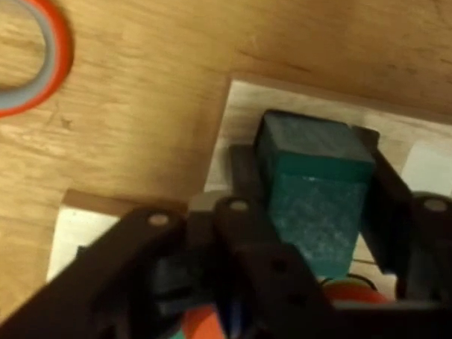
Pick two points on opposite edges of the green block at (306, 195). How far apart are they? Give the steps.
True size ~ 2.8 cm
Edge pixels: (263, 186), (363, 208)
Apparent size = sqrt((363 - 263)**2 + (208 - 186)**2) = 102 px
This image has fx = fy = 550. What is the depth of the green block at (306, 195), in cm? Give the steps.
Depth = focal length * true size / apparent size = 550 * 2.8 / 102 = 15.1 cm
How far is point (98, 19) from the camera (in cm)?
16.5
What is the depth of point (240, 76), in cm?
17.1
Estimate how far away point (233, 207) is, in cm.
12.6
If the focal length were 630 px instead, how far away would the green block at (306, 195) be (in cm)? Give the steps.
Depth = focal length * true size / apparent size = 630 * 2.8 / 102 = 17.3 cm
